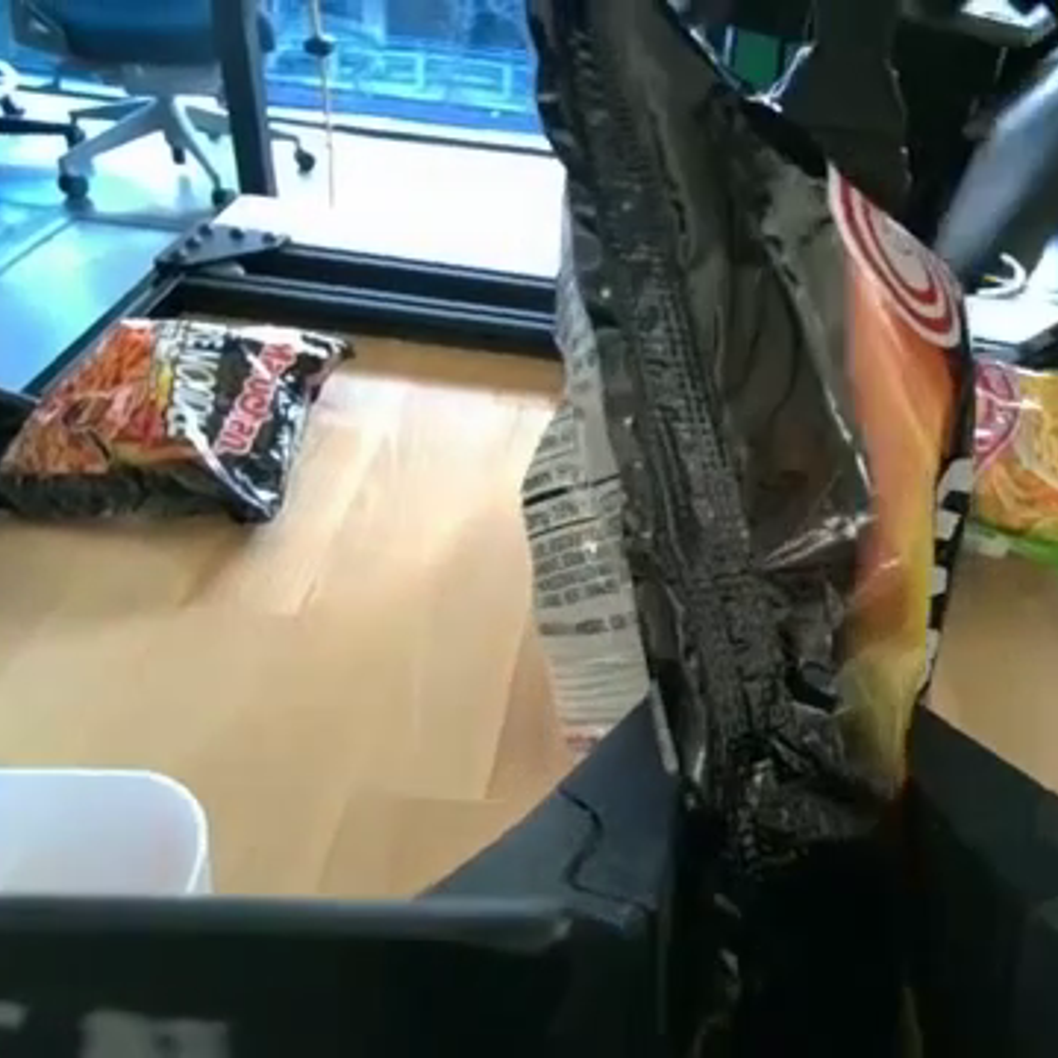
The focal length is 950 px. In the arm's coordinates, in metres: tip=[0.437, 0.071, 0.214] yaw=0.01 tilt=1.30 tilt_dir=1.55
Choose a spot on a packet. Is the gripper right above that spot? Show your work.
Packet: pixel (160, 436)
Going straight down, the gripper lands at: (763, 705)
Offset right in the picture ≈ -0.219 m
Offset up in the picture ≈ 0.282 m
Picture right, in the arm's axes = (cos(yaw), sin(yaw)) = (cos(0.01), sin(0.01)) = (1.000, 0.010)
Picture up, in the arm's axes = (-sin(yaw), cos(yaw)) = (-0.010, 1.000)
Move = offset right · picture right + offset up · picture up = -0.219 · (1.000, 0.010) + 0.282 · (-0.010, 1.000) = (-0.222, 0.280) m
New position = tip + move = (0.437, 0.071) + (-0.222, 0.280) = (0.215, 0.351) m
Distance to move = √((-0.222)² + 0.280²) = 0.357 m
Lined up (within 0.02 m)? 0.357 ≥ 0.02, so no
